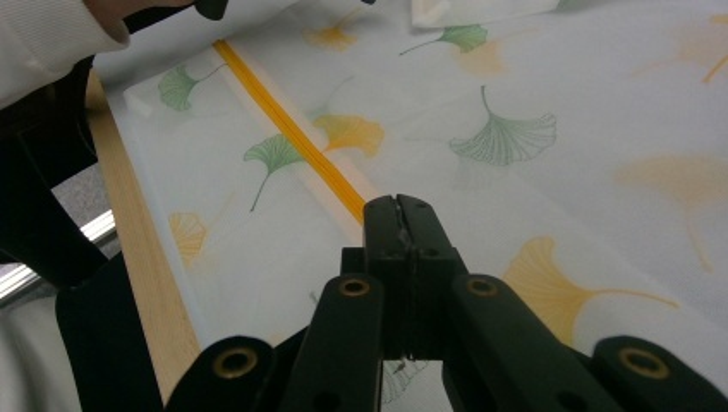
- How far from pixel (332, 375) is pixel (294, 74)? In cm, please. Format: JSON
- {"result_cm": 26.8}
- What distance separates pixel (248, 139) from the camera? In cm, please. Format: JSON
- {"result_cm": 25.2}
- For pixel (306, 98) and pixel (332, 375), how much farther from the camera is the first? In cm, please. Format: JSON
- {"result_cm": 21.2}
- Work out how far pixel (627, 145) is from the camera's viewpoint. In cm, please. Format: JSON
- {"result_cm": 18.3}
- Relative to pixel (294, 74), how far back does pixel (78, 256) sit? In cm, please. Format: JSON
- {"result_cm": 15.1}
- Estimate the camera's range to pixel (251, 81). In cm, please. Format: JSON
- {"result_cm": 29.0}
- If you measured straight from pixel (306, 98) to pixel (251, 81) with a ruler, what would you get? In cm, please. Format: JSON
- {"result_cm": 5.9}
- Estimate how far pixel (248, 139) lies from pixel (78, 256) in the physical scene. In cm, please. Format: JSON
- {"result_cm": 33.2}
